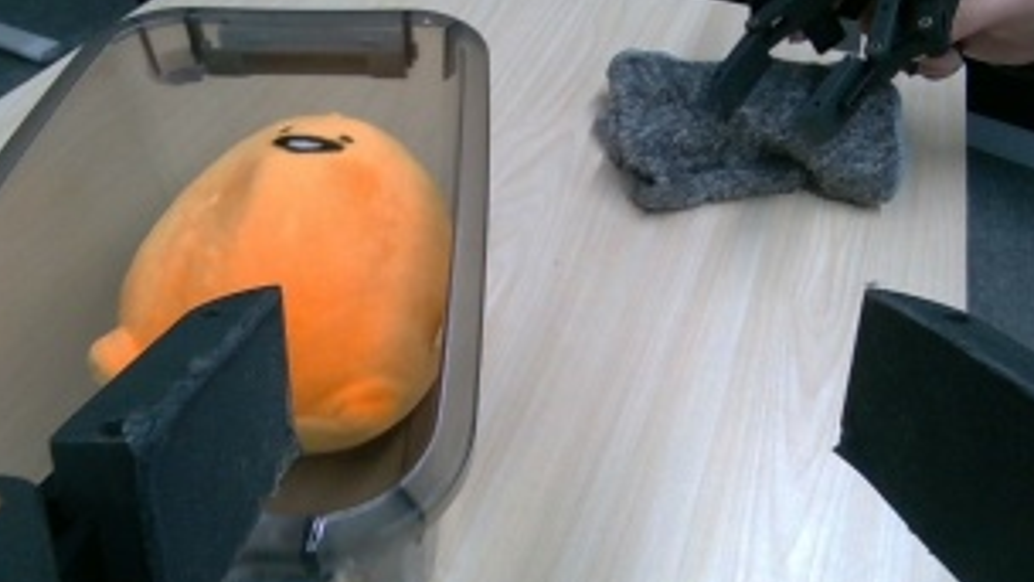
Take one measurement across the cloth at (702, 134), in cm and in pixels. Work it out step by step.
Physical span ≈ 17.7 cm
Endpoints: (593, 127), (902, 149)
Span in the image = sqrt((902 - 593)^2 + (149 - 127)^2) = 310 px
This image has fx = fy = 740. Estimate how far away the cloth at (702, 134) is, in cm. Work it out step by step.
Distance = focal length * physical span / span in the image = 740 * 17.7 / 310 = 42.3 cm
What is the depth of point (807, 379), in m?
0.347
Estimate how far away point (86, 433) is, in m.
0.063
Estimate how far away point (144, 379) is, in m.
0.073
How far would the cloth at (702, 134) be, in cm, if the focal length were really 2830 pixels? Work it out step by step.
Distance = focal length * physical span / span in the image = 2830 * 17.7 / 310 = 161.6 cm
